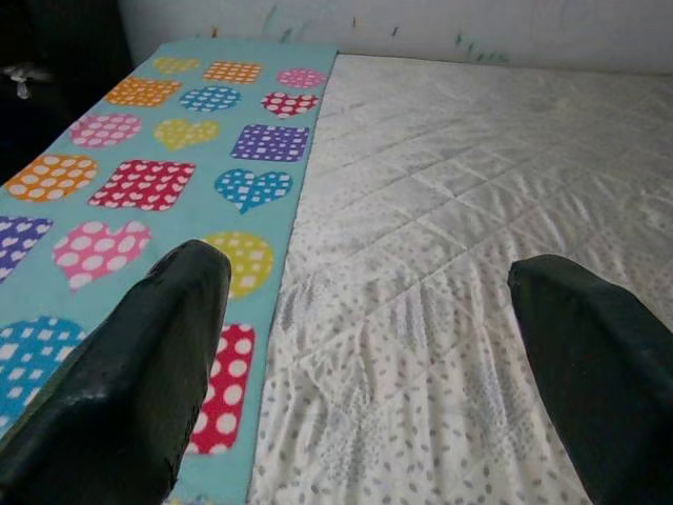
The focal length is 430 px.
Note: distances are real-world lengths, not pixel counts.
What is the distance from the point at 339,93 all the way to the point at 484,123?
1.119 ft

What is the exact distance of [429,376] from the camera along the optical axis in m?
0.449

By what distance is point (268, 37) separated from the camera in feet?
4.098

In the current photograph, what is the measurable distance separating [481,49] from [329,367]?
3.729ft

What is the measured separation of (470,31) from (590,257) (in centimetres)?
87.4

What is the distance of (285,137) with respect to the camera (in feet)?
2.751

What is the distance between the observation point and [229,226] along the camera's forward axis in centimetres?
62.4

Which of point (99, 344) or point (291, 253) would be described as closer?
point (99, 344)

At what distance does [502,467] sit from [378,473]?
0.111 meters

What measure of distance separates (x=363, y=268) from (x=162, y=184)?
36.8 centimetres

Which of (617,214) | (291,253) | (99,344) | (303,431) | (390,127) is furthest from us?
(390,127)

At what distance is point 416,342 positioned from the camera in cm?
48.1

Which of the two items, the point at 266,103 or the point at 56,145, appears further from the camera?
the point at 266,103

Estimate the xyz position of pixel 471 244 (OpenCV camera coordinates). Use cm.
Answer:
(19.5, -0.5, 61.3)

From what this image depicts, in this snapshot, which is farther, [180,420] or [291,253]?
[291,253]

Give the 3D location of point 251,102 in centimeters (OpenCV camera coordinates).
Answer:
(-18.4, -31.9, 94.2)

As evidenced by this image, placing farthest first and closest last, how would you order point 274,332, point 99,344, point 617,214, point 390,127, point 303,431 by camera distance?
point 390,127 → point 617,214 → point 274,332 → point 303,431 → point 99,344

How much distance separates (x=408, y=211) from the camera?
0.669m

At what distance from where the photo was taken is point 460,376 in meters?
0.450

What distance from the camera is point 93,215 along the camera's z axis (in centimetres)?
63.3

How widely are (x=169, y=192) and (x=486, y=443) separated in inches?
22.23

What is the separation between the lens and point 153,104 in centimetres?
90.7

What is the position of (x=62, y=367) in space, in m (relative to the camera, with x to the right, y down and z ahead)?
(-0.038, 0.017, 0.060)
